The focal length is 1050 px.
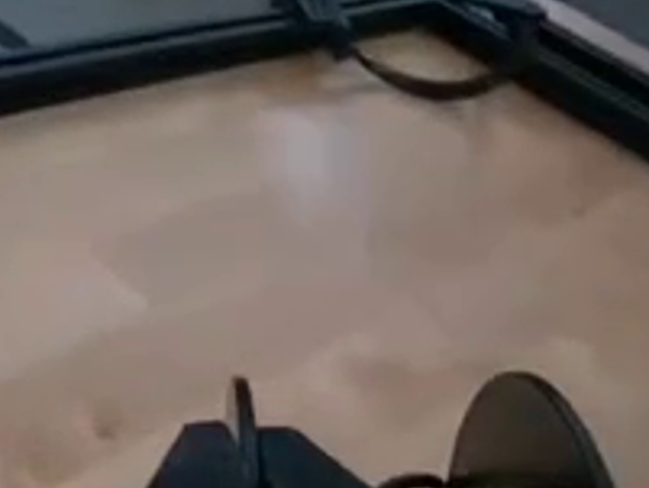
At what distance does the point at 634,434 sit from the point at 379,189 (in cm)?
15.8

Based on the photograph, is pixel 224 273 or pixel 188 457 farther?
pixel 224 273

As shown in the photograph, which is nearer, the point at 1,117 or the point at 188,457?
the point at 188,457

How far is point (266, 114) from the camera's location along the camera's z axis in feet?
1.691

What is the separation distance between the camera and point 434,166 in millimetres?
529

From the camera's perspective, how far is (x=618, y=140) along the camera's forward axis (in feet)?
2.072

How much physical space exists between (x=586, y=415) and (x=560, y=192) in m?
0.175

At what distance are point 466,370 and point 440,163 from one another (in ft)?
0.527

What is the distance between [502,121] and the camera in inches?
23.76

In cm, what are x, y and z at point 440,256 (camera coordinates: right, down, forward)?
(4.7, 0.6, 46.0)

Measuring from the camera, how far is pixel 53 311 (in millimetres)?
343

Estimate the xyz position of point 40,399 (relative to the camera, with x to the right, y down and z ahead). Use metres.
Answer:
(-0.087, 0.047, 0.308)

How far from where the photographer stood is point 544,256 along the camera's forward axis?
492 millimetres

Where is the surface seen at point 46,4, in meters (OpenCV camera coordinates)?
(-0.652, -0.559, 2.402)

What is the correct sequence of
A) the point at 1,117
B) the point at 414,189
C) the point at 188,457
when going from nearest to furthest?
the point at 188,457, the point at 1,117, the point at 414,189

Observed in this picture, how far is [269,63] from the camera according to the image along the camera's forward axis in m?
0.566

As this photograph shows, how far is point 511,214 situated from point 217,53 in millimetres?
165

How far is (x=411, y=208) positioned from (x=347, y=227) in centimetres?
4.5

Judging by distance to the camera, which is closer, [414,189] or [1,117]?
[1,117]

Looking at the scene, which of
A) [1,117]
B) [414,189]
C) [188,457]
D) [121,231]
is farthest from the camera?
[414,189]

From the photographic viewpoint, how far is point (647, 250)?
53.3cm

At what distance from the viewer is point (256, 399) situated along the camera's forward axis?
13.54 inches
